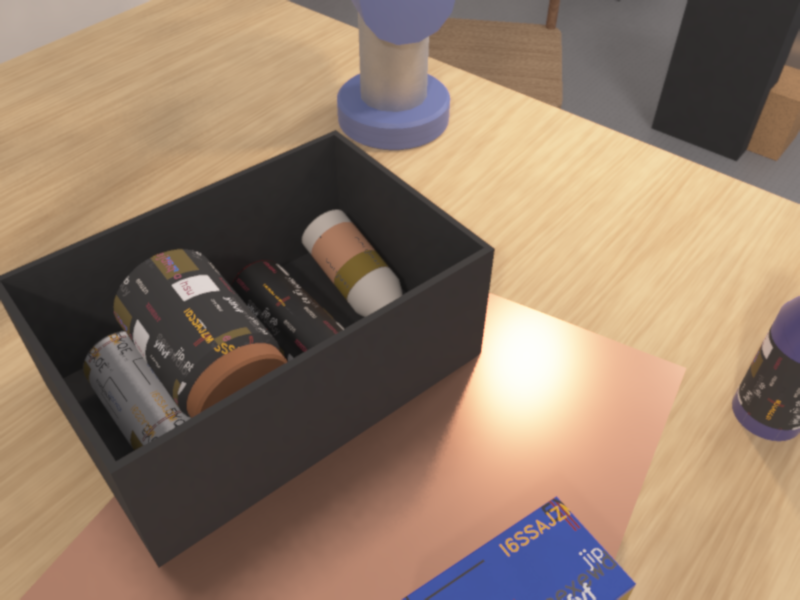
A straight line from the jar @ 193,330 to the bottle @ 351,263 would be 17.5 cm long.
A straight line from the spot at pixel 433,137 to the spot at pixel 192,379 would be 46.7 cm long.
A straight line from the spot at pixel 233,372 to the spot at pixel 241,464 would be 6.5 cm long.
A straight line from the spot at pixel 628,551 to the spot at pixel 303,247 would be 38.7 cm long.
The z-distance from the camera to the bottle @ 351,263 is 63.6 cm.
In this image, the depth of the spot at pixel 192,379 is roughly 49.1 cm.
